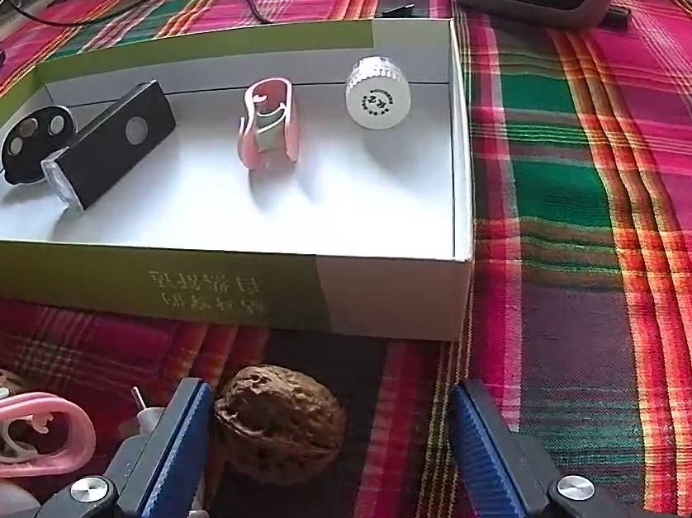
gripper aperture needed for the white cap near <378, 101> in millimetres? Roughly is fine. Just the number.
26

